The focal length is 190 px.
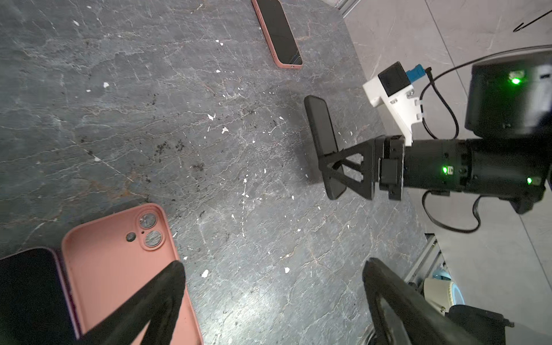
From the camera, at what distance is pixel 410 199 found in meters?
0.551

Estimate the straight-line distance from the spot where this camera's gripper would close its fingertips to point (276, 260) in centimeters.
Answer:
18.2

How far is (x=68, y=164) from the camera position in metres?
0.174

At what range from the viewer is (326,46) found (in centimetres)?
50.6

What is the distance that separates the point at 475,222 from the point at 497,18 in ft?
1.468

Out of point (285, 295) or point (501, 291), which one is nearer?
point (285, 295)

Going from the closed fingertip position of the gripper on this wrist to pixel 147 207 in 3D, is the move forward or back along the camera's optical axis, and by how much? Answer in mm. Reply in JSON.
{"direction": "forward", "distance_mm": 100}

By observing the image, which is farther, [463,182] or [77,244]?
[463,182]

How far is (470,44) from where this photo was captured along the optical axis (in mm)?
461

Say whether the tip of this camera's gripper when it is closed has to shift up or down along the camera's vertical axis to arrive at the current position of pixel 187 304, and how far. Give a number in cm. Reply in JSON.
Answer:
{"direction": "down", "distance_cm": 8.1}

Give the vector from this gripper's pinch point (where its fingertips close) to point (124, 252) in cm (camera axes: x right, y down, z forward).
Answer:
(-13.9, 2.5, 8.3)

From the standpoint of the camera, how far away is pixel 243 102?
0.995 ft

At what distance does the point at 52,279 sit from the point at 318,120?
1.037 feet

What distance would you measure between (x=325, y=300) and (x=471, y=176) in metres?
0.238

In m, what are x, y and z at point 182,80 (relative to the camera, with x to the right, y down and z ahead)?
(-0.123, -0.105, 0.257)

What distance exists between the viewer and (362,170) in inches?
9.09

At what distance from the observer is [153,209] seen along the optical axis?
19.9 cm

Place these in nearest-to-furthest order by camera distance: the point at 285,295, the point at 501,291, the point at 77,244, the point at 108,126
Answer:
the point at 77,244, the point at 108,126, the point at 285,295, the point at 501,291

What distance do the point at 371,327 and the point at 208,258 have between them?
12.19 inches

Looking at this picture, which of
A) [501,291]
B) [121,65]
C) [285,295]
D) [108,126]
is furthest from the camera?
[501,291]

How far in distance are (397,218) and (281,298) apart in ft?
1.217

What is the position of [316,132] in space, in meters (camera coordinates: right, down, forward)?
(0.061, -0.045, 0.288)

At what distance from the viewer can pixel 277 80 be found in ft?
1.192

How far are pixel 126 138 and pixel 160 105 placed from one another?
53 millimetres

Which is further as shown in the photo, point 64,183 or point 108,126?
point 108,126

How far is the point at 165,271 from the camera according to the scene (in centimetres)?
8.3

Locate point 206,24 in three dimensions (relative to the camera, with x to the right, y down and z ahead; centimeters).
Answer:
(-10.8, -20.6, 30.3)
